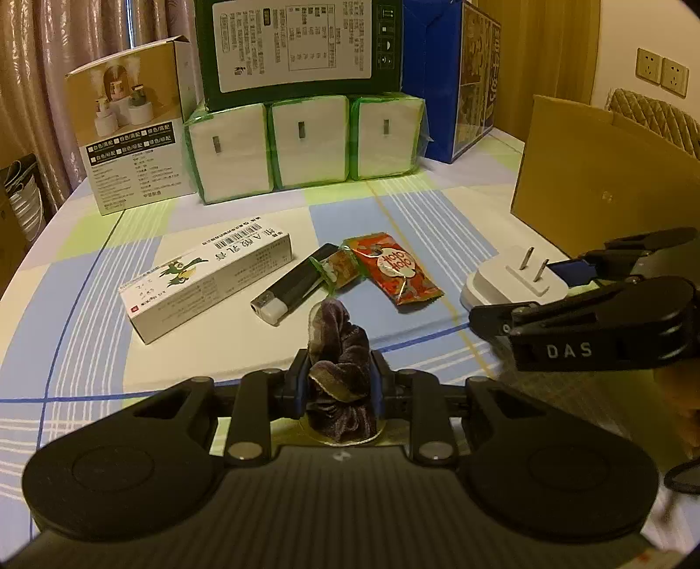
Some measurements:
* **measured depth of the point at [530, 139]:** 24.9 cm.
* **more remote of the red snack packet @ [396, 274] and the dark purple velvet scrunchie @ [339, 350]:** The red snack packet.
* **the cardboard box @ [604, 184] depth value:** 19.1 cm.
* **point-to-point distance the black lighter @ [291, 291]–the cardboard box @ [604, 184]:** 25.8 cm.
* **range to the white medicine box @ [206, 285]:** 20.1 cm.
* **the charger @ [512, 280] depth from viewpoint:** 18.7 cm.
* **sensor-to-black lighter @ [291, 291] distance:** 21.1 cm.
